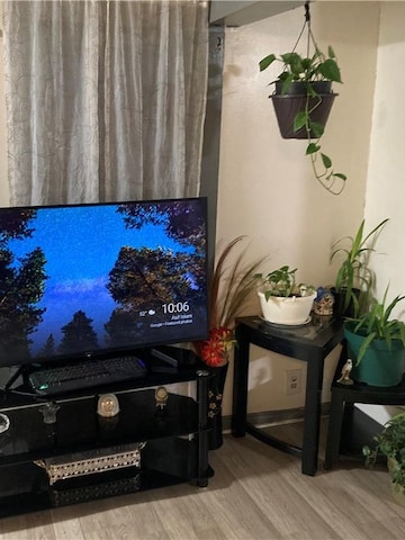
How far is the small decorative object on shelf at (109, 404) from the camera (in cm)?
255.7
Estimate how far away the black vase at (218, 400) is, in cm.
281.8
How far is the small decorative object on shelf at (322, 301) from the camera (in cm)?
293.6
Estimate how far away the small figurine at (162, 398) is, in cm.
263.1
